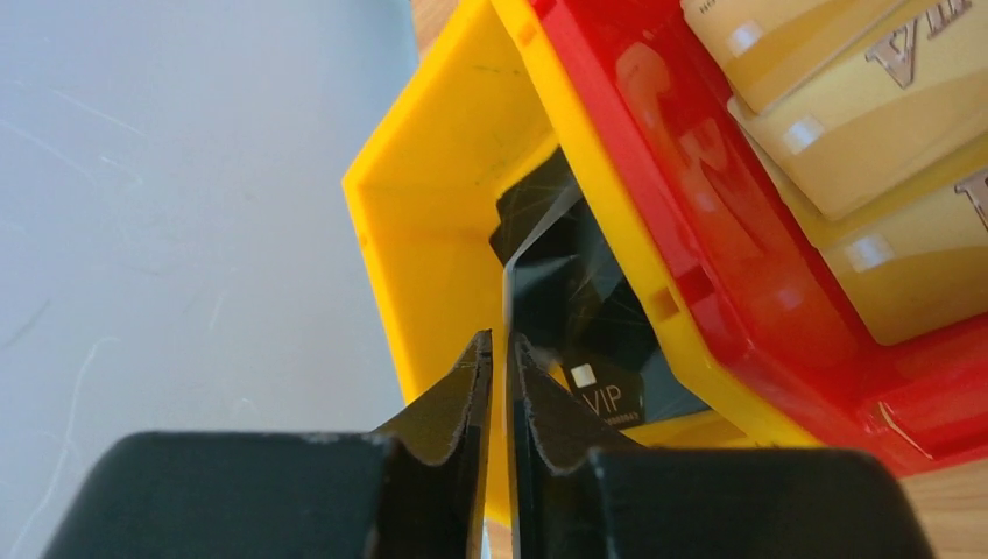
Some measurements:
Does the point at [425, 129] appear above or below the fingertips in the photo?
Above.
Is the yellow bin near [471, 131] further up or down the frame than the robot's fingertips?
Up.
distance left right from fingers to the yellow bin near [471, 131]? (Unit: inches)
Left 0.5 in.
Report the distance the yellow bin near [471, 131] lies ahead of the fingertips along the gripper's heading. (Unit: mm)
102 mm.
